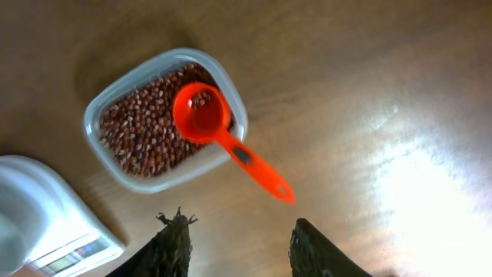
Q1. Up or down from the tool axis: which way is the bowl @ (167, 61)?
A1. Up

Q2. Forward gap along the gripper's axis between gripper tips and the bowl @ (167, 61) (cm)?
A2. 16.2 cm

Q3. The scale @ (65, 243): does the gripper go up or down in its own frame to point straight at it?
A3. Down

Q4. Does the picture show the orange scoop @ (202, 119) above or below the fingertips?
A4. Above

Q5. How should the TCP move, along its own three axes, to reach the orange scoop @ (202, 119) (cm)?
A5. Left by 4.4 cm, down by 2.0 cm, forward by 17.4 cm

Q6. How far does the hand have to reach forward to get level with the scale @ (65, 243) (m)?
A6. 0.210 m

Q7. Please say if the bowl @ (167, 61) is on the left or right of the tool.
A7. Left

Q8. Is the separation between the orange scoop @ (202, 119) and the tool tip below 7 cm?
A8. No

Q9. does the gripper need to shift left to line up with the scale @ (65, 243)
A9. Yes

